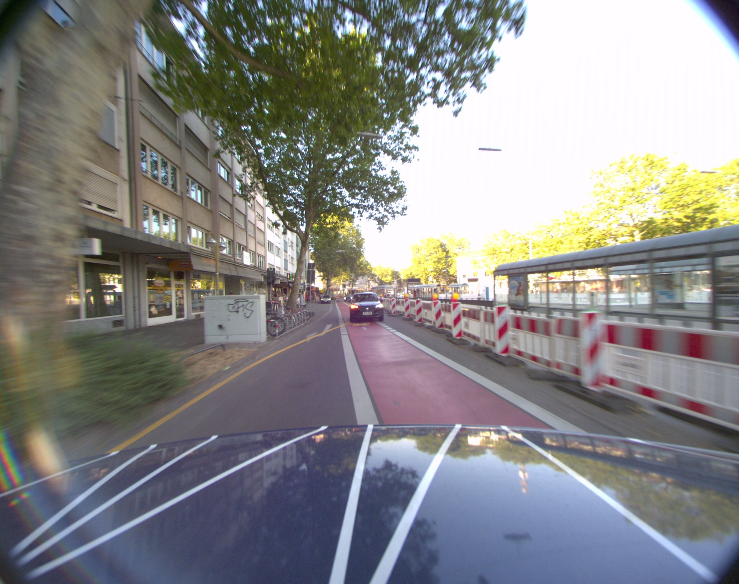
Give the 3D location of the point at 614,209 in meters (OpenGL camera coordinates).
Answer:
(30.48, 10.69, -32.49)

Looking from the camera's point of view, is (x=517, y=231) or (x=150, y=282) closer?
(x=150, y=282)

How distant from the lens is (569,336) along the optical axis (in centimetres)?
401

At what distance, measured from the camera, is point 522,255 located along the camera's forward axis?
54634 millimetres

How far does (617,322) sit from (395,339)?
9.65 metres

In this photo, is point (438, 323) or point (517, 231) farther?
point (517, 231)

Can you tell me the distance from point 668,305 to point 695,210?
22.2m

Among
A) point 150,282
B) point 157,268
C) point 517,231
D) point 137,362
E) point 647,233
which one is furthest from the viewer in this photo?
point 517,231

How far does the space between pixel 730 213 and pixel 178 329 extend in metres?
49.5

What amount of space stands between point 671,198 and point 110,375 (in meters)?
42.1

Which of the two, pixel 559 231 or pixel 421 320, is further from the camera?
pixel 559 231

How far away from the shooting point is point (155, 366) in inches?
139

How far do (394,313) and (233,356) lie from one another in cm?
1144

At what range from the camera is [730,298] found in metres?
6.75

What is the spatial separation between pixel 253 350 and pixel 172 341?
371 centimetres

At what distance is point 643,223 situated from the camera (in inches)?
1186

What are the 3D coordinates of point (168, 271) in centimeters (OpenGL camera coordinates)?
(-1007, 117, -1293)

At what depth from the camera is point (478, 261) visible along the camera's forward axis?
213 ft

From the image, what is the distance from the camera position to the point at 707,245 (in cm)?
709

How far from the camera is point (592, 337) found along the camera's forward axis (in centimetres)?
335

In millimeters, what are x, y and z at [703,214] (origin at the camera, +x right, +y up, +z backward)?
(35365, 8551, -27570)

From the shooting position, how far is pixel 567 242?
163 feet

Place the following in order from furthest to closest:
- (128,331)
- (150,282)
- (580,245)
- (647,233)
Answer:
(580,245)
(647,233)
(150,282)
(128,331)
